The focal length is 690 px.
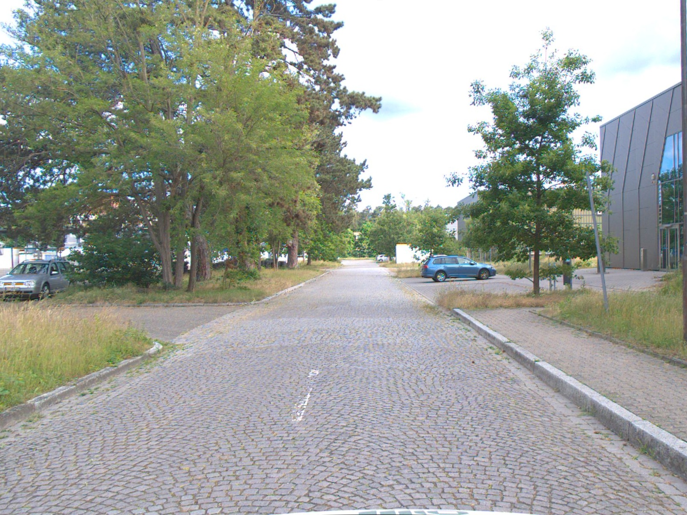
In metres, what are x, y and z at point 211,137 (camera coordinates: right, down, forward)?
(-4.04, -3.49, 21.45)

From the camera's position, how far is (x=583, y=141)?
733 inches

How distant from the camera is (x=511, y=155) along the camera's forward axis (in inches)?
773

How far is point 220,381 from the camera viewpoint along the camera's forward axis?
352 inches

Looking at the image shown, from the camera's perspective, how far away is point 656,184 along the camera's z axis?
40.3m

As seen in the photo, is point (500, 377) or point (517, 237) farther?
point (517, 237)

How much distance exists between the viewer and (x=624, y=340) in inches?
423

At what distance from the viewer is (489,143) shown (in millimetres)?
22177

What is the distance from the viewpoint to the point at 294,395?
7793mm

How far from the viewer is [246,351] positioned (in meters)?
11.9

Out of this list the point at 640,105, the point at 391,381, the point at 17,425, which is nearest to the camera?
the point at 17,425

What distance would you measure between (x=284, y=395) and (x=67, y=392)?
9.34ft

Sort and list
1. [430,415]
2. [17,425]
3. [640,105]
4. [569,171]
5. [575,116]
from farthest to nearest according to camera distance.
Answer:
[640,105] → [575,116] → [569,171] → [17,425] → [430,415]

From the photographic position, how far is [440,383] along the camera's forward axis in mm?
8675

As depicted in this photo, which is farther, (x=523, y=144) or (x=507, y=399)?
(x=523, y=144)

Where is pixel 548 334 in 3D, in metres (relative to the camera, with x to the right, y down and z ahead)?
(3.67, 1.32, 12.27)

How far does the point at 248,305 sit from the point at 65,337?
46.9ft

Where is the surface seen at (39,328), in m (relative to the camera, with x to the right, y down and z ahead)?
(-4.09, 0.91, 9.55)

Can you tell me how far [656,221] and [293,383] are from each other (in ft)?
122

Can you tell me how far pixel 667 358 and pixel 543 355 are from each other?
5.59 feet

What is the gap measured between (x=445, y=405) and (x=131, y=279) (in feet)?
72.9

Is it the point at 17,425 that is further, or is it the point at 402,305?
the point at 402,305

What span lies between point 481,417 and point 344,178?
165 feet
